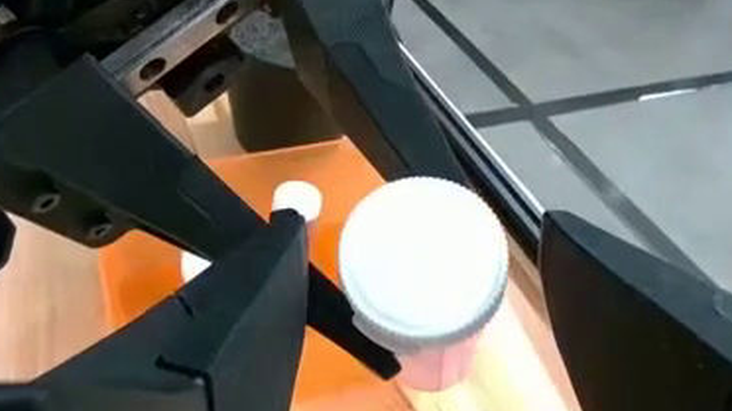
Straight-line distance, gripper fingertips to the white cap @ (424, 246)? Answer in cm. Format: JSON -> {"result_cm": 1.4}
